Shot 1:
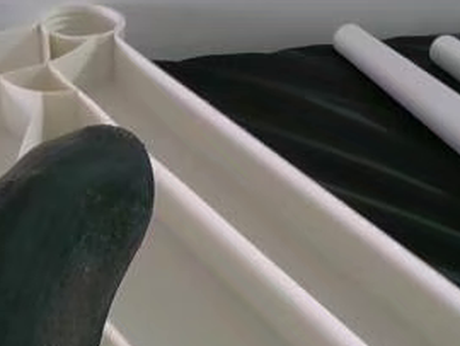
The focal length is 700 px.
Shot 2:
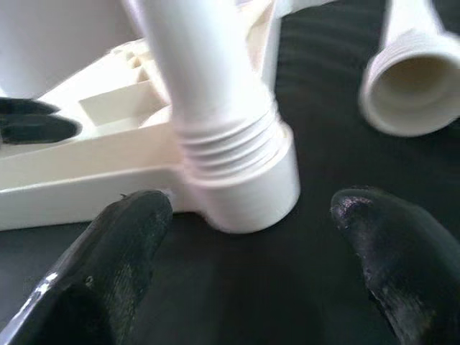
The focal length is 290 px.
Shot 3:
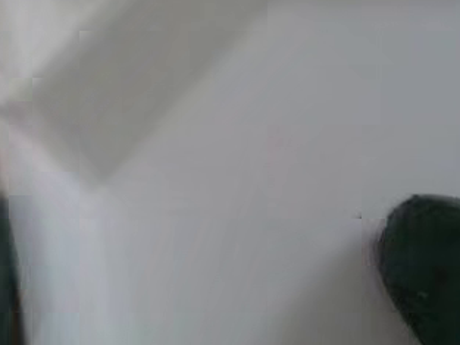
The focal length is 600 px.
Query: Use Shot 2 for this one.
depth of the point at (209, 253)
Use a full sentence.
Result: From the lens, the point at (209, 253) is about 15.0 cm away.
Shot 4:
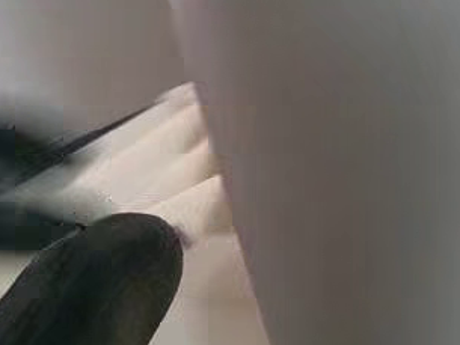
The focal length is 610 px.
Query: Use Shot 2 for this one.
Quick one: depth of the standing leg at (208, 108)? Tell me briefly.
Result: The standing leg at (208, 108) sits 11.1 cm from the camera.
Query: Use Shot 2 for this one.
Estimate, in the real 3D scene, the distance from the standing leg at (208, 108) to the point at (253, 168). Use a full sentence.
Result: The estimated distance from the point at (253, 168) to the standing leg at (208, 108) is 3.1 cm.
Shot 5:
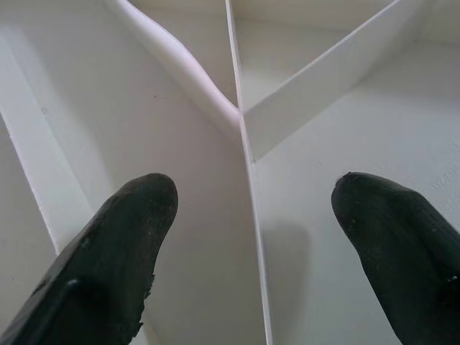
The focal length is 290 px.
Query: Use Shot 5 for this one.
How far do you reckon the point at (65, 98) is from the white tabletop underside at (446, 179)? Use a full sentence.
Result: The segment joining the point at (65, 98) and the white tabletop underside at (446, 179) has a length of 20.4 cm.
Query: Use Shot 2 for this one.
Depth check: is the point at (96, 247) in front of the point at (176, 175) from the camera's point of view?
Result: yes
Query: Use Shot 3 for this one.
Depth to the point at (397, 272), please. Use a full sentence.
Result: The z-distance from the camera to the point at (397, 272) is 9.3 cm.
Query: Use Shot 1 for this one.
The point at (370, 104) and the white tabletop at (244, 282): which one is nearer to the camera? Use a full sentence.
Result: Of the point at (370, 104) and the white tabletop at (244, 282), the one in front from the camera's view is the white tabletop at (244, 282).
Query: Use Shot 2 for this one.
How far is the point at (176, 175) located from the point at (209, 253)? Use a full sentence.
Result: The real-world distance between the point at (176, 175) and the point at (209, 253) is approximately 4.4 cm.
